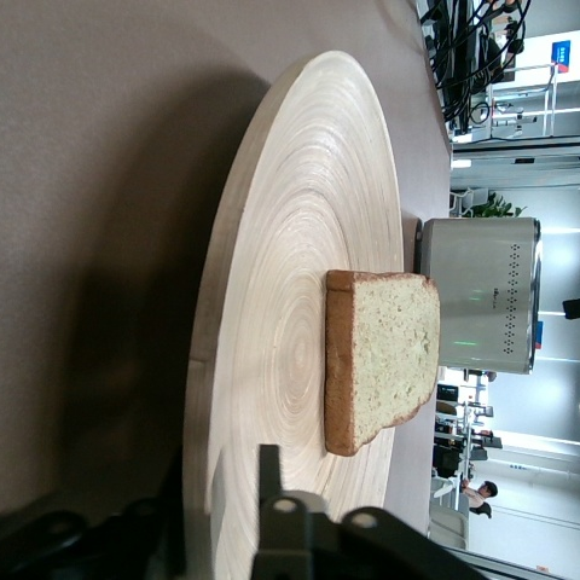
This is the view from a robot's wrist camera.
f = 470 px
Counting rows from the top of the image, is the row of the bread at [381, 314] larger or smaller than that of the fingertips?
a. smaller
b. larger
a.
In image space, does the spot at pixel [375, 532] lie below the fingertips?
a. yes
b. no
a.
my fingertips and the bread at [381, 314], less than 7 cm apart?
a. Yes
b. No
b.
